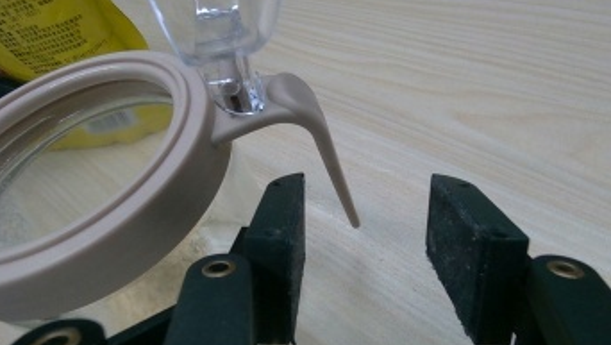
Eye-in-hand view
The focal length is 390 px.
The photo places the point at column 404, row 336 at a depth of 5.5 inches.
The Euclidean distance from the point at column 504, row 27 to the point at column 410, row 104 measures 3.7 inches.
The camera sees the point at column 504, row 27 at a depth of 9.7 inches.
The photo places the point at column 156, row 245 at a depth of 3.5 inches.
